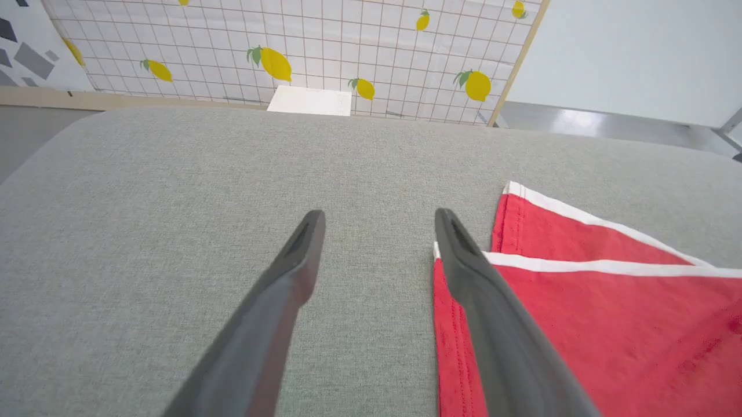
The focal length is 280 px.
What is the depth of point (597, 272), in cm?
22.1
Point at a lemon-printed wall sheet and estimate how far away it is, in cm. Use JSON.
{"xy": [421, 54], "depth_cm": 76.0}
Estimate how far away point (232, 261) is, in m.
0.210
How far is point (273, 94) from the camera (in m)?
0.841
